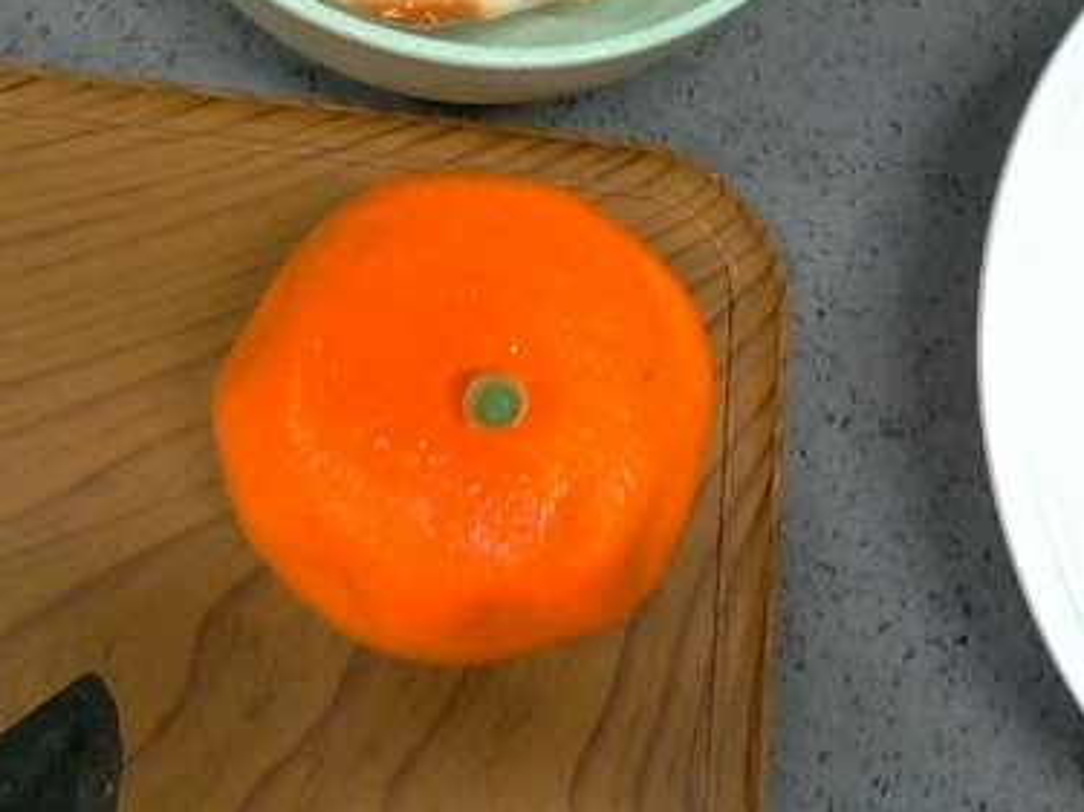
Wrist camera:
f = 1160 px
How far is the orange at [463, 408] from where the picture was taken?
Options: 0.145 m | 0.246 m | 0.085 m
0.145 m
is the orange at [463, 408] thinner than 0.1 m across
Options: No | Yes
Yes
